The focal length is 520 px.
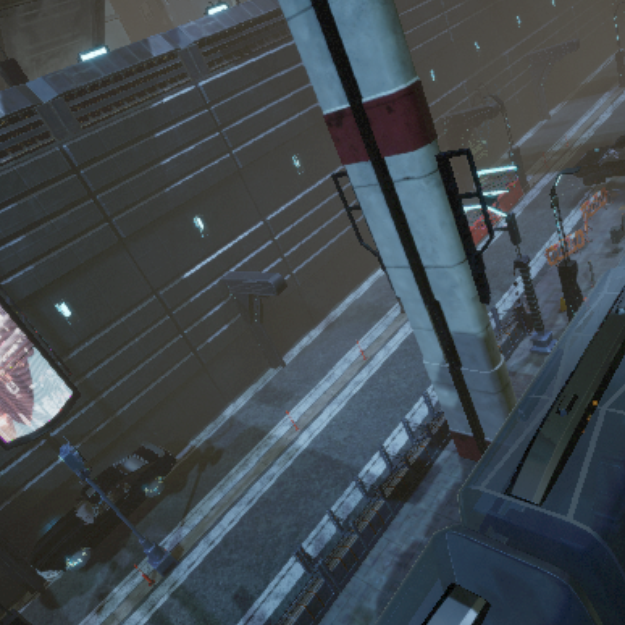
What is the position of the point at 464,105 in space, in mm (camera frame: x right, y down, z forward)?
(9760, -13156, 32689)

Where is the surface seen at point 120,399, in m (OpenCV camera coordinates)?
(-7.15, 3.29, 19.81)

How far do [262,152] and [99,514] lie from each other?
15.7m

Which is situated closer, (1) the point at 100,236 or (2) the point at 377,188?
(2) the point at 377,188

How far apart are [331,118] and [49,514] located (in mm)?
16771

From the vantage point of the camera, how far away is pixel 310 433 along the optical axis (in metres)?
18.9

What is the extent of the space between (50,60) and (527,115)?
3146 cm

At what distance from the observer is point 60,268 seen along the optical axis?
718 inches

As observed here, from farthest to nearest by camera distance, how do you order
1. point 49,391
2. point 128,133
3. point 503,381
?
1. point 128,133
2. point 49,391
3. point 503,381

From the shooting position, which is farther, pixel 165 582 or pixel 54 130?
pixel 54 130

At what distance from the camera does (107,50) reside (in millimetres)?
20779

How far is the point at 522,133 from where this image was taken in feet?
125

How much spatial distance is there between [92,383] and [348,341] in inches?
414

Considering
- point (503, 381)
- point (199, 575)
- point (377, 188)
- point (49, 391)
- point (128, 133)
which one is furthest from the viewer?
point (128, 133)

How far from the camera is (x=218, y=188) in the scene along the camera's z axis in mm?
22139

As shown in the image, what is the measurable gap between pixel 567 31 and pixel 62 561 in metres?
48.6

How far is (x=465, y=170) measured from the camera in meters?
32.2

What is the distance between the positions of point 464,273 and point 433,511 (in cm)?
689

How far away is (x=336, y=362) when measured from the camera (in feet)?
73.0

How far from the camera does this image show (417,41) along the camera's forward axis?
96.4 ft

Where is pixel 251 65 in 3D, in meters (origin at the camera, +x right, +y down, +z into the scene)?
(-2.55, -10.54, 22.52)

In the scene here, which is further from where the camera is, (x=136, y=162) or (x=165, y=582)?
(x=136, y=162)

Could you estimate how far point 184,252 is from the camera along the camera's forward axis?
70.0ft
